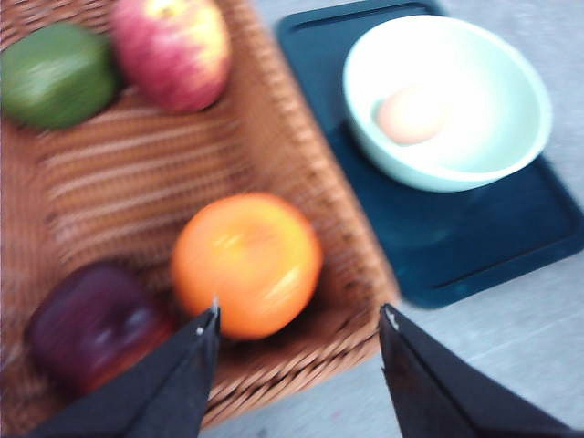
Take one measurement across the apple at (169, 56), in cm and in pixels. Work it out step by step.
True span ~ 6.9 cm
Edges: (117, 56), (230, 56)
Span in pixels = 230 - 117 = 113 px
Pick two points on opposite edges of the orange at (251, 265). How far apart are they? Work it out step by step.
True span ~ 7.5 cm
Edges: (186, 225), (307, 301)
Span in pixels = sqrt((307 - 186)**2 + (301 - 225)**2) = 143 px
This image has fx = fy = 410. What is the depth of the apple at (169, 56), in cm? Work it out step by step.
Depth = focal length * true span / span in pixels = 410 * 6.9 / 113 = 25.0 cm
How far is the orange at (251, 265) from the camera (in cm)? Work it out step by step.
Depth = focal length * true span / span in pixels = 410 * 7.5 / 143 = 21.5 cm
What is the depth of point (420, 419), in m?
0.094
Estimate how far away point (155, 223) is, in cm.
26.7
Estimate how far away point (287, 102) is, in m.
0.257
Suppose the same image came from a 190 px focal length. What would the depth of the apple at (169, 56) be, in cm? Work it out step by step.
Depth = focal length * true span / span in pixels = 190 * 6.9 / 113 = 11.6 cm
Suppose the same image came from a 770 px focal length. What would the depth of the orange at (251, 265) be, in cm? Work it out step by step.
Depth = focal length * true span / span in pixels = 770 * 7.5 / 143 = 40.4 cm
